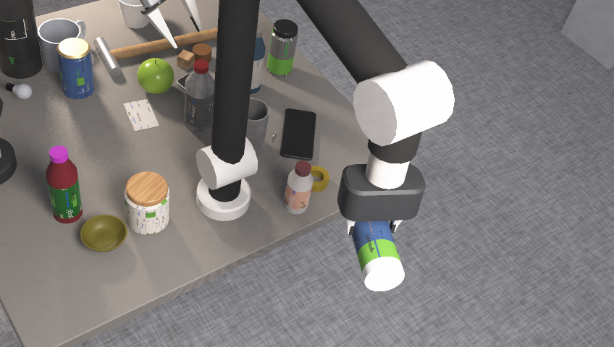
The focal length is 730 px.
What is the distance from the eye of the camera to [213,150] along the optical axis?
4.294 feet

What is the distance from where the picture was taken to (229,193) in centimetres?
138.4

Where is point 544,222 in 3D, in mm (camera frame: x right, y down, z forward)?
(826, 170, 2545)

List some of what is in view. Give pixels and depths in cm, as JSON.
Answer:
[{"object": "bulb", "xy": [19, 90], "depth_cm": 152.2}, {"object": "block", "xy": [185, 59], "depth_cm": 166.2}]

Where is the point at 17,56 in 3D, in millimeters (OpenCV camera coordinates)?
(-609, -248, 1539)

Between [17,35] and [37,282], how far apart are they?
543 mm

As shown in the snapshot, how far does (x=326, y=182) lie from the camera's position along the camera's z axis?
149.3 centimetres

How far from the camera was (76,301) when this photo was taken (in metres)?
1.254

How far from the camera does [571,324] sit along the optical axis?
7.476ft

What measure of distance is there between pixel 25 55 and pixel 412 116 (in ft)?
3.401

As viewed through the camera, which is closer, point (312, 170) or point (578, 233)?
point (312, 170)

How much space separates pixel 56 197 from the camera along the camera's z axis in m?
1.300

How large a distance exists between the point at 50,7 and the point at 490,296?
201.1cm

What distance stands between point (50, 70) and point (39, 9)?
1436 mm

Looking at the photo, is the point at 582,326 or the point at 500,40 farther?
the point at 500,40

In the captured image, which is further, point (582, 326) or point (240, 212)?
point (582, 326)

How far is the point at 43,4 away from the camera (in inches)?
114.92

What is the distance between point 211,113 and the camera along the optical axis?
1.544 metres
